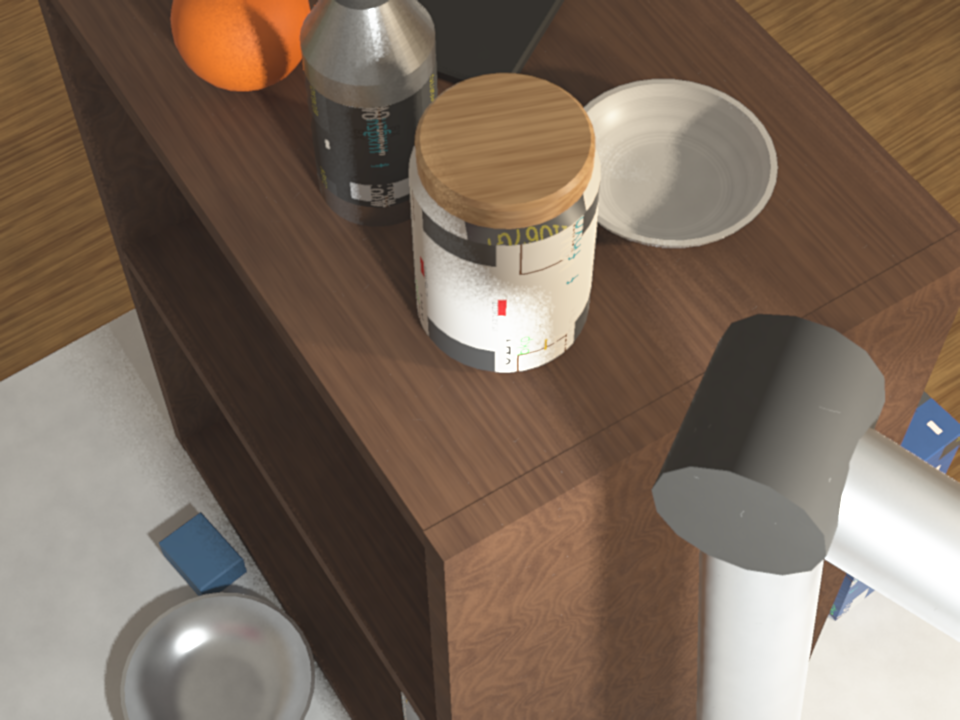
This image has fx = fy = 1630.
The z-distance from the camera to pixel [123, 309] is 2.15 m.
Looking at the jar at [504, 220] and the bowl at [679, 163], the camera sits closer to the jar.
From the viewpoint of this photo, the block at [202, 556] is 1.24 m away.
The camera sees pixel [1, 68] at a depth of 2.39 m.
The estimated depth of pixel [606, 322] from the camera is 0.75 m.
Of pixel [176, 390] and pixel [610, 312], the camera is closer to pixel [610, 312].
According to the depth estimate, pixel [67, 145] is 2.30 m from the camera.
